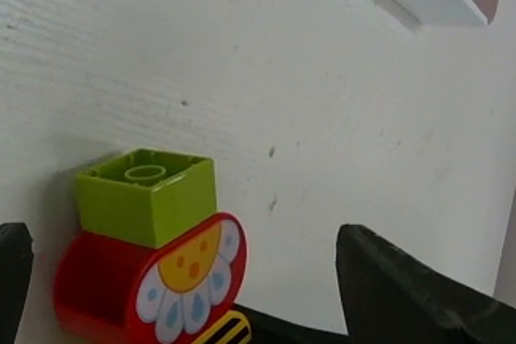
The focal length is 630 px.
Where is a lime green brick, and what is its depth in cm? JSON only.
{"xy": [142, 198], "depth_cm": 17.8}
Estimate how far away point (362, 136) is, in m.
0.375
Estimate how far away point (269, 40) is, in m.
0.280
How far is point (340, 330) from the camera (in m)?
0.395
